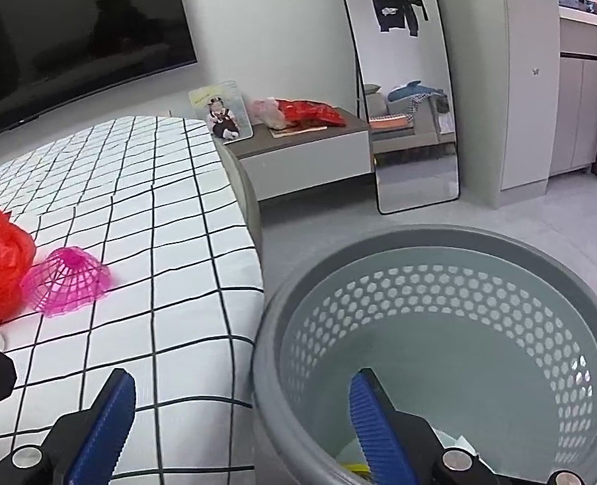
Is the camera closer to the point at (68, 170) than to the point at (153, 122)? yes
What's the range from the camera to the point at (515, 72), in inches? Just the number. 52.3
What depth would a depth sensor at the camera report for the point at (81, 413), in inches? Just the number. 3.2
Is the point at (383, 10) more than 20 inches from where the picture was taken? yes
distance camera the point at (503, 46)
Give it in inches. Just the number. 50.4
